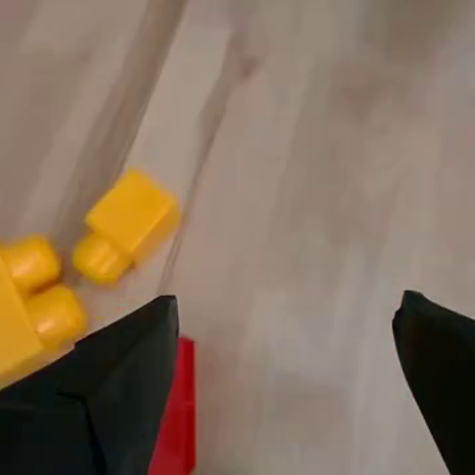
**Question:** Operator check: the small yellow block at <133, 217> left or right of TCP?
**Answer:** left

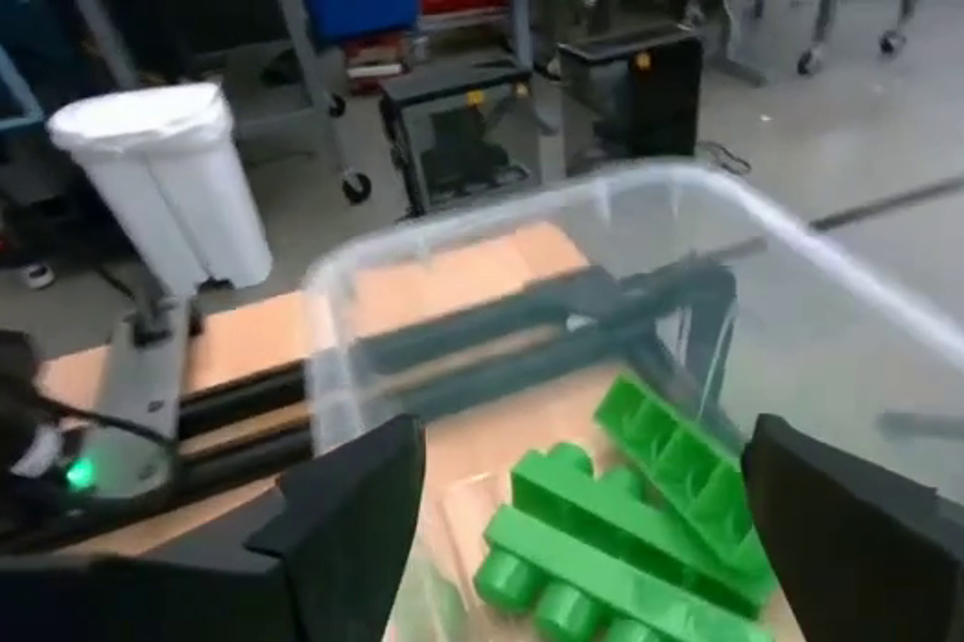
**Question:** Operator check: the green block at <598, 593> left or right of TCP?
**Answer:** right

